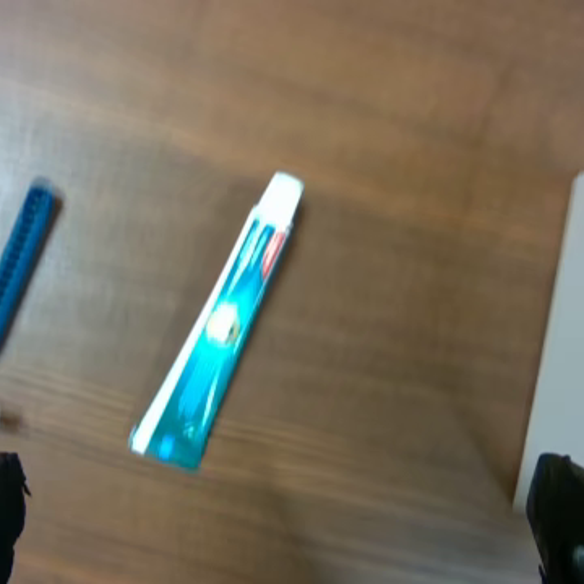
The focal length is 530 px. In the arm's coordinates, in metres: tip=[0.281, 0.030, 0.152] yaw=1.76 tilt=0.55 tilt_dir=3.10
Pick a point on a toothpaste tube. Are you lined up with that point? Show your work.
Toothpaste tube: at (169, 435)
Spot straight below the gripper: (230, 386)
Gap right in the picture ≈ -0.028 m
Gap up in the picture ≈ -0.022 m
Picture right, in the arm's axes = (cos(yaw), sin(yaw)) = (cos(1.76), sin(1.76)) = (-0.188, 0.982)
Picture up, in the arm's axes = (-sin(yaw), cos(yaw)) = (-0.982, -0.188)
Move = gap right * picture right + gap up * picture up = -0.028 * (-0.188, 0.982) + (-0.022) * (-0.982, -0.188) = (0.027, -0.023) m
Goal = tip + move = (0.281, 0.030) + (0.027, -0.023) = (0.308, 0.007) m
Length of the move = sqrt(0.027^2 + (-0.023)^2) = 0.035 m
Lined up (within 0.02 m)? 0.035 >= 0.02, so no
